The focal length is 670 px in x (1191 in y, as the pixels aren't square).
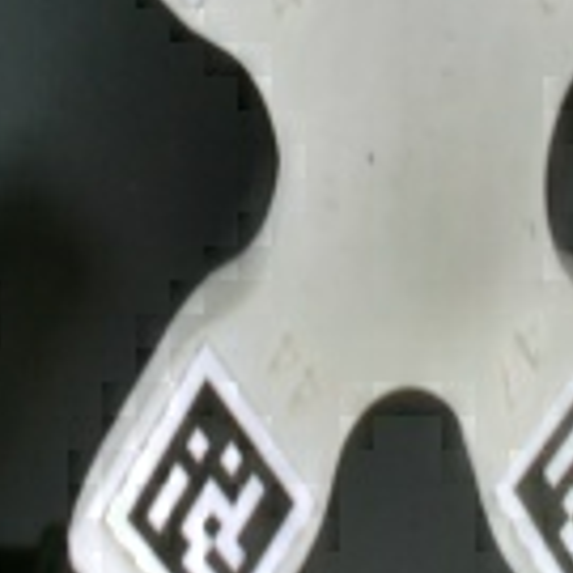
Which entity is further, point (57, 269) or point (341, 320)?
point (57, 269)

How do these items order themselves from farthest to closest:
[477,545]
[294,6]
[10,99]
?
1. [477,545]
2. [10,99]
3. [294,6]

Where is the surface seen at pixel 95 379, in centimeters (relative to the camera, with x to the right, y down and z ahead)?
(-4.3, 1.2, 15.3)

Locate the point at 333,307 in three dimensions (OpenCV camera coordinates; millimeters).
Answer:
(7, 2, 105)

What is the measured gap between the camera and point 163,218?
0.145 meters

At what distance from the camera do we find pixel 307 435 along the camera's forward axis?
11.0 cm

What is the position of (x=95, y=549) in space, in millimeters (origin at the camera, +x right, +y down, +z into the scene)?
(-32, 24, 114)

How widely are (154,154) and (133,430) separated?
43 millimetres

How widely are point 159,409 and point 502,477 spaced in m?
0.057

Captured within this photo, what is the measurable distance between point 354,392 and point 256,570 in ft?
0.081

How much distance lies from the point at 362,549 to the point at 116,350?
0.064 metres

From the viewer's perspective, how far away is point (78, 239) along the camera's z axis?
5.74 inches

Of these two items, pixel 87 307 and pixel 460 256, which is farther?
pixel 87 307

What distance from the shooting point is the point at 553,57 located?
9.7 cm

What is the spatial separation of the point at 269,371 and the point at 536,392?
44mm

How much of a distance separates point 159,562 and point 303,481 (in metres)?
0.026

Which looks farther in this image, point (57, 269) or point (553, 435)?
point (57, 269)

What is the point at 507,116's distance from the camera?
0.326ft

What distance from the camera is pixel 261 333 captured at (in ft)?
0.348

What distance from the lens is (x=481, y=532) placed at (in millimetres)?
164

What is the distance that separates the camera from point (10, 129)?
5.52 inches

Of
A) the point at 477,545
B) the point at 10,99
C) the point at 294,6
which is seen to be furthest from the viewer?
the point at 477,545

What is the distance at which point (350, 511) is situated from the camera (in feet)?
0.531
